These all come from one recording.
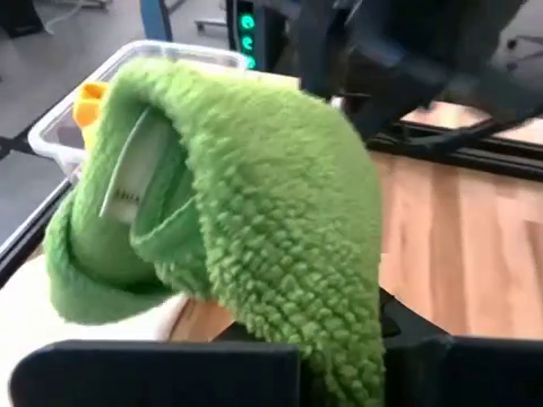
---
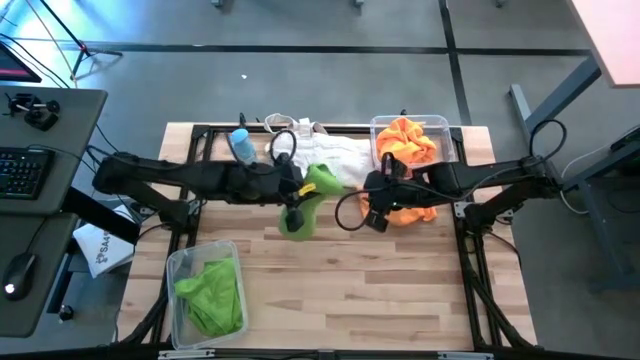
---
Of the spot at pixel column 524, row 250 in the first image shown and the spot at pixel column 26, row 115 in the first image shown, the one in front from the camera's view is the spot at pixel column 524, row 250 in the first image shown.
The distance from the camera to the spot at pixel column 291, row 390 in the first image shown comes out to 3.6 centimeters.
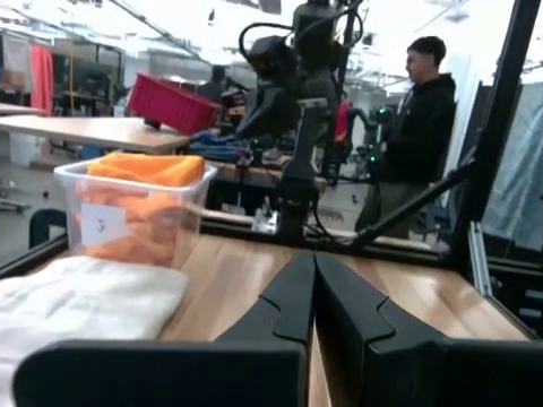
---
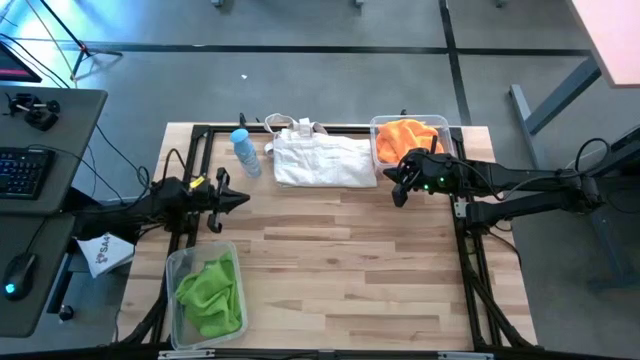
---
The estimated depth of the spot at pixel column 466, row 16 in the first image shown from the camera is 17.2 centimeters.
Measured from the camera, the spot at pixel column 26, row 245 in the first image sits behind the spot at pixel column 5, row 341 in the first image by 11.6 centimeters.
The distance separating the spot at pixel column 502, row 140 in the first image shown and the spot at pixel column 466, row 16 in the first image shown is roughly 53.3 centimeters.
